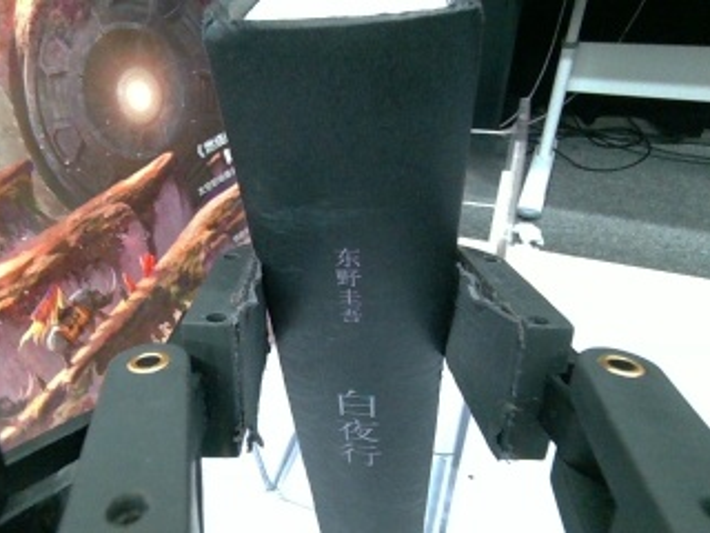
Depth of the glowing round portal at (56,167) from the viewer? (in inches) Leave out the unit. 6.5
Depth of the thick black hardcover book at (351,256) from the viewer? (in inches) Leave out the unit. 3.3
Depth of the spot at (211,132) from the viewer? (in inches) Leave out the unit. 8.9
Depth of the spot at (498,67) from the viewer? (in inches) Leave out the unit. 55.8
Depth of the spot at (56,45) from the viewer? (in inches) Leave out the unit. 6.2
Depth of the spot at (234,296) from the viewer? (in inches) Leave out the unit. 3.1
